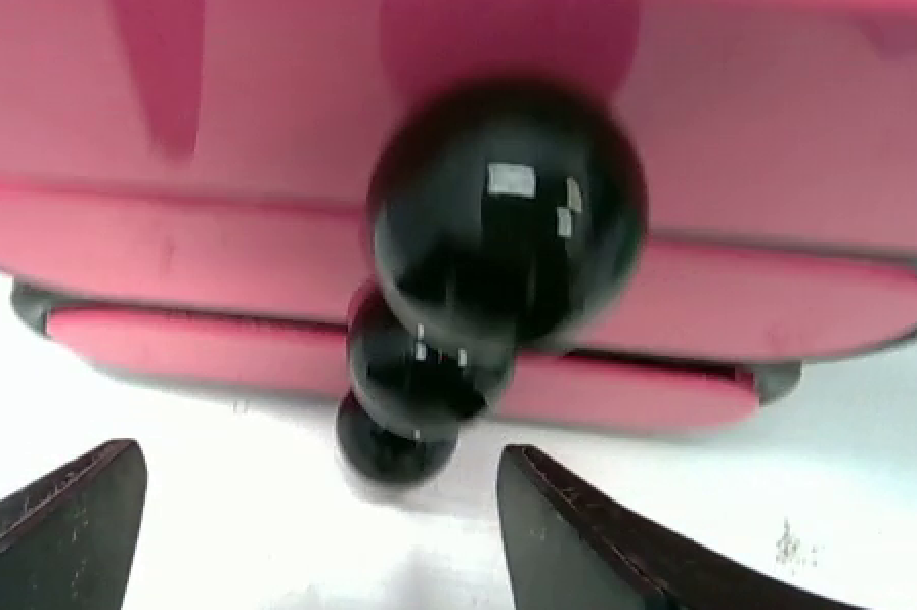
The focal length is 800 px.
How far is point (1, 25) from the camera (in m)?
0.087
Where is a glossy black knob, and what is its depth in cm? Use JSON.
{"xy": [510, 191], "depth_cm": 7.9}
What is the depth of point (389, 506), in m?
0.228
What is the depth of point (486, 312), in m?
0.084
